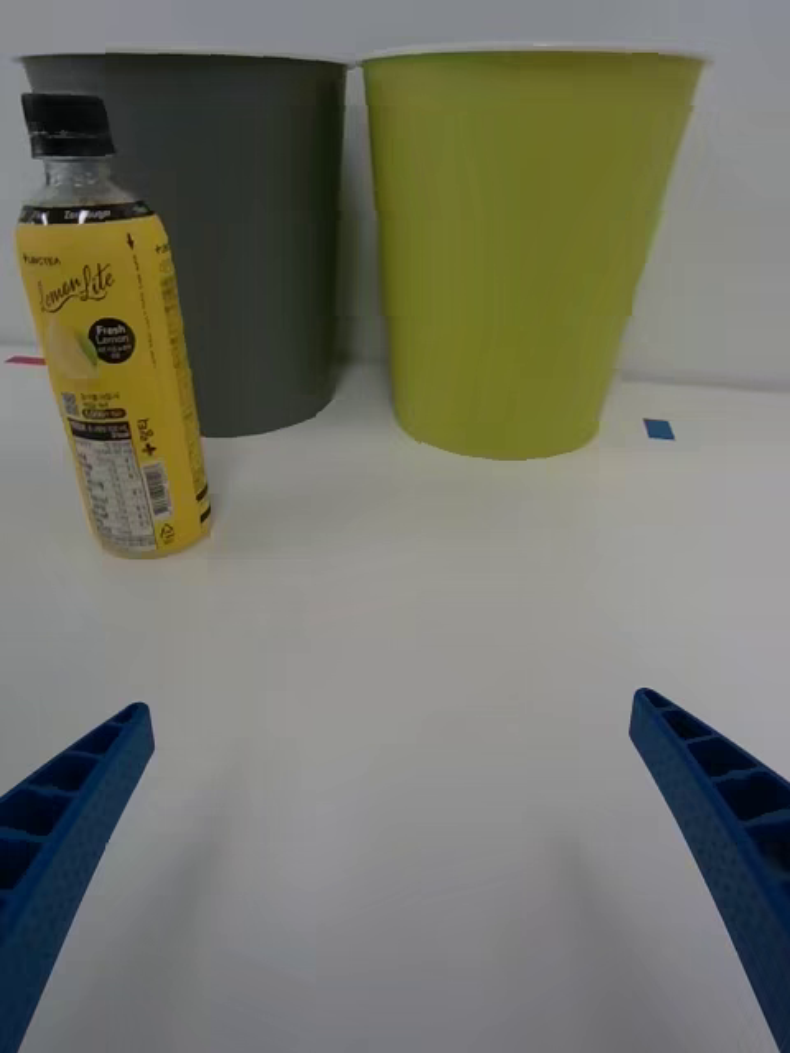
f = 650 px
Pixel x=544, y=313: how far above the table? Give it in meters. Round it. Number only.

0.10

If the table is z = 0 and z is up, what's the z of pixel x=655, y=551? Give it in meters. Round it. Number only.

0.00

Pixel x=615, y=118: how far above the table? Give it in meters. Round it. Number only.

0.20

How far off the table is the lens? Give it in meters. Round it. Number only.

0.20

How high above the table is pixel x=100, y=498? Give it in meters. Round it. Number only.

0.04

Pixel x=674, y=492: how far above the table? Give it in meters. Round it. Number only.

0.00

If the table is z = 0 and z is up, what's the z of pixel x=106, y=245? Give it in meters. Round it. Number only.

0.16

